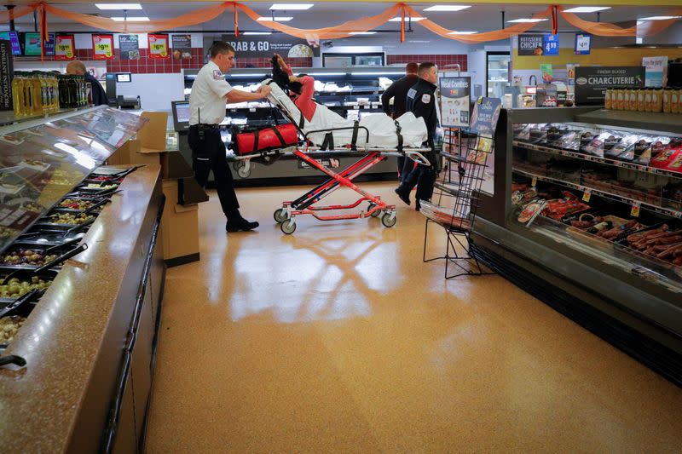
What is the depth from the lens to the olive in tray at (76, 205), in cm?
364.3
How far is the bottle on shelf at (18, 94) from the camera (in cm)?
374.0
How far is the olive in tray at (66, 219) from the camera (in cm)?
328.5
